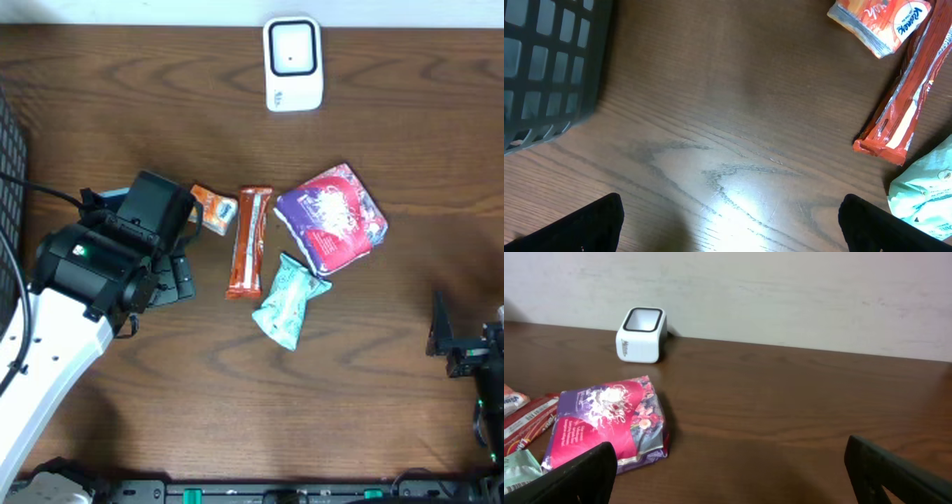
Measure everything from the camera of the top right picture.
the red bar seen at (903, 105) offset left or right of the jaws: 169 mm to the right
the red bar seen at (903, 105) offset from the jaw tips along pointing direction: 135 mm
